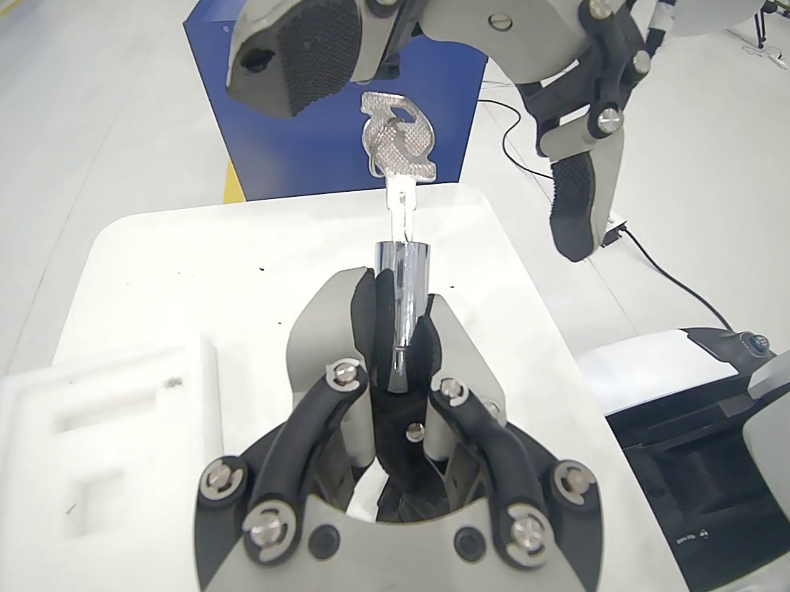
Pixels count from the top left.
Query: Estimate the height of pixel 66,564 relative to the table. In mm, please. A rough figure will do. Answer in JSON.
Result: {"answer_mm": 34}
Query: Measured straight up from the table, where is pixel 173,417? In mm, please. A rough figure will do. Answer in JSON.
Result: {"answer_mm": 34}
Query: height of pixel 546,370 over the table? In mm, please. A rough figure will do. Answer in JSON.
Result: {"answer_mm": 0}
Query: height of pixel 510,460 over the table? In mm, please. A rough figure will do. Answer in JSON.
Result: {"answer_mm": 287}
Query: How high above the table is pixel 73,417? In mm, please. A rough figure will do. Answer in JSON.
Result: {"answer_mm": 31}
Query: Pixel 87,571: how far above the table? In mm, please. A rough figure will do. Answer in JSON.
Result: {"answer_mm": 33}
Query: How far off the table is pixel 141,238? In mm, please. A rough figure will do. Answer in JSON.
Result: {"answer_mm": 0}
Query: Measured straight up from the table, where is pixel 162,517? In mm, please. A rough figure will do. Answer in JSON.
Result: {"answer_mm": 35}
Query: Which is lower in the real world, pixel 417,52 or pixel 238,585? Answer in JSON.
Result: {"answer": "pixel 417,52"}
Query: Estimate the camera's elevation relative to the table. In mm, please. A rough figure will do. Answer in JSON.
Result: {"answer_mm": 363}
